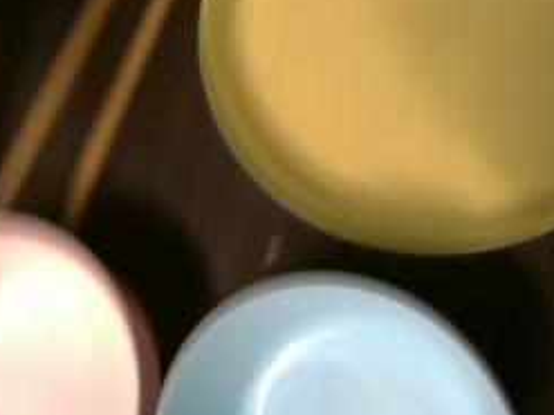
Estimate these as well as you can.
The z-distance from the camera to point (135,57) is 32.0 centimeters.
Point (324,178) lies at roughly 28.8 centimeters from the camera.
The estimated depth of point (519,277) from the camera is 26.6 centimeters.
